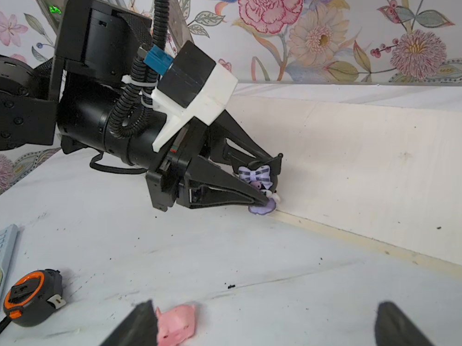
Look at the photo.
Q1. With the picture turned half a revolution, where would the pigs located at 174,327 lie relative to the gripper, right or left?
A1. right

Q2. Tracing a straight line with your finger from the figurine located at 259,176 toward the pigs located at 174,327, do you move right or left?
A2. left

